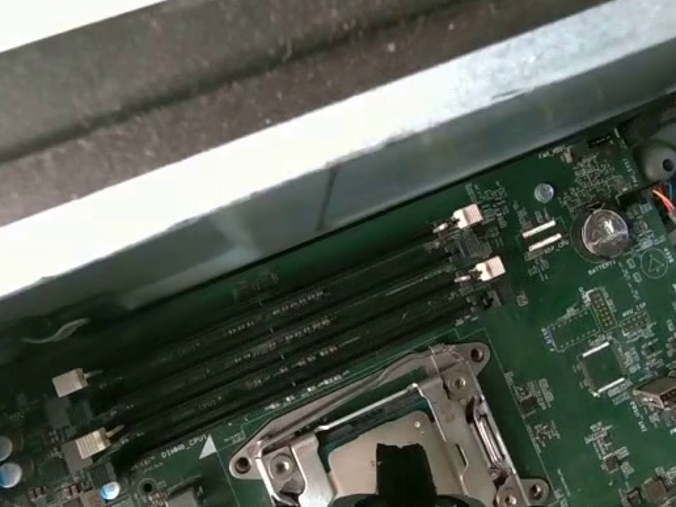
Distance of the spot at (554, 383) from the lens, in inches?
around 7.7 inches
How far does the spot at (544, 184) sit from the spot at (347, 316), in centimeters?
around 9.5 centimeters
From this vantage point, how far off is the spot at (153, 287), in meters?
around 0.183 meters
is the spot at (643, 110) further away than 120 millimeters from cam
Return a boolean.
true
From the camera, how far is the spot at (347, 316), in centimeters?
around 19.0 centimeters
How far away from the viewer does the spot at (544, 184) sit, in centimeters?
around 20.4 centimeters
